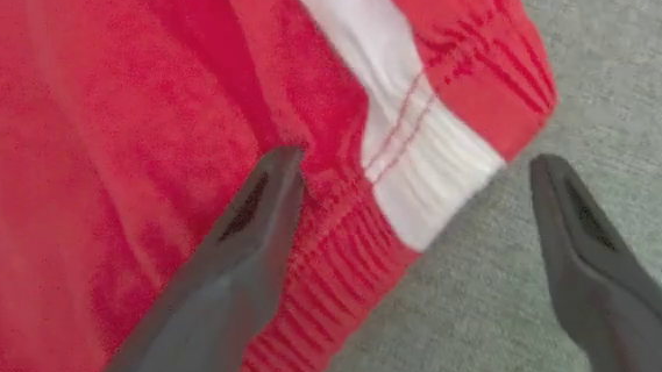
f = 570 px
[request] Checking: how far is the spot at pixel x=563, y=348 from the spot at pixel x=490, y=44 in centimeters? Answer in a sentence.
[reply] As the crow flies, the spot at pixel x=563, y=348 to the spot at pixel x=490, y=44 is 6.2 centimeters.
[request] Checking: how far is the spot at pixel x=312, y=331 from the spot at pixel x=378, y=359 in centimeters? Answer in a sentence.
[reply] As the crow flies, the spot at pixel x=312, y=331 to the spot at pixel x=378, y=359 is 1.6 centimeters.
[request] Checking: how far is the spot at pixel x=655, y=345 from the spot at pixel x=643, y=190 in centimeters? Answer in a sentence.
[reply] As the crow flies, the spot at pixel x=655, y=345 to the spot at pixel x=643, y=190 is 5.1 centimeters.
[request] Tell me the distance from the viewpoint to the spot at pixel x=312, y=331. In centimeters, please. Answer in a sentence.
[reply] From the lens, the spot at pixel x=312, y=331 is about 11.9 centimeters away.
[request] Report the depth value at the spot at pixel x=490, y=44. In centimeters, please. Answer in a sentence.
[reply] The spot at pixel x=490, y=44 has a depth from the camera of 10.7 centimeters.
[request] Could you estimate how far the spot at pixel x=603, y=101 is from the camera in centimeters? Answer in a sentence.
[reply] The range from the camera to the spot at pixel x=603, y=101 is 11.1 centimeters.
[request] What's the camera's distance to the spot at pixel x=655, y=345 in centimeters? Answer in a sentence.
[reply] In camera coordinates, the spot at pixel x=655, y=345 has a depth of 6.8 centimeters.
